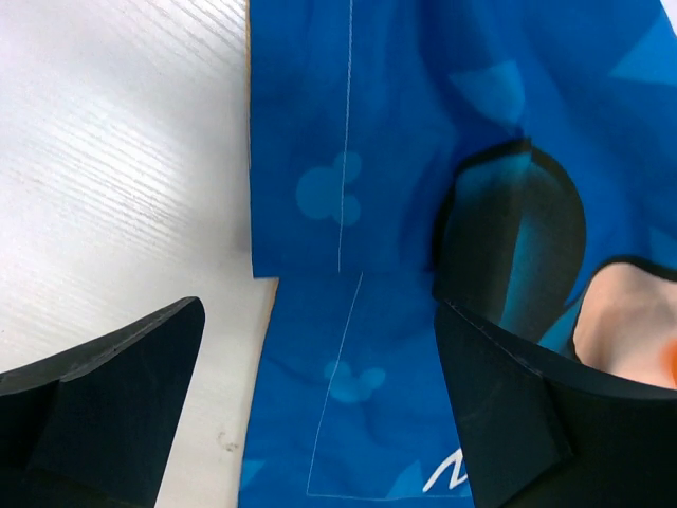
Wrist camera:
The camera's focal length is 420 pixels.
Query: Which sits closer to the camera, pixel [528, 476] or pixel [664, 183], in this frame?
Result: pixel [528, 476]
Query: Let me check the distance from pixel [560, 184] to pixel [567, 147]. (Unit: cm) Leave out the unit.
Result: 1.7
Query: Is pixel [457, 141] or is pixel [388, 442] the farther one from the camera?
Result: pixel [388, 442]
Query: How far does pixel [560, 184] lie from the point of view of this shot? (Unit: cm) Leave out the unit.
Result: 19.8
